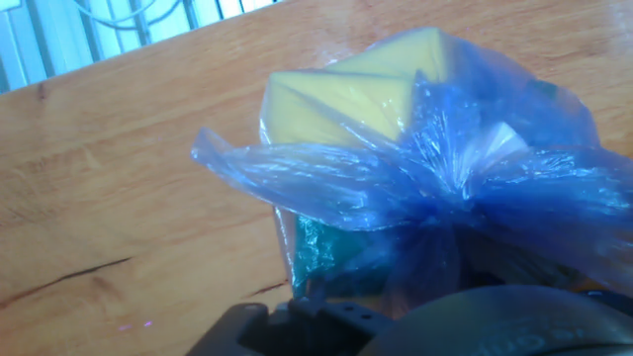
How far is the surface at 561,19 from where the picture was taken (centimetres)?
34.3 centimetres
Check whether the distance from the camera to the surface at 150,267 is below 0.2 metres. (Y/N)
N
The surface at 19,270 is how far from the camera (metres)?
0.395 metres
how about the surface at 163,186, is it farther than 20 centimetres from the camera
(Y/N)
Y
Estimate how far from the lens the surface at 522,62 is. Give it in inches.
13.7 inches
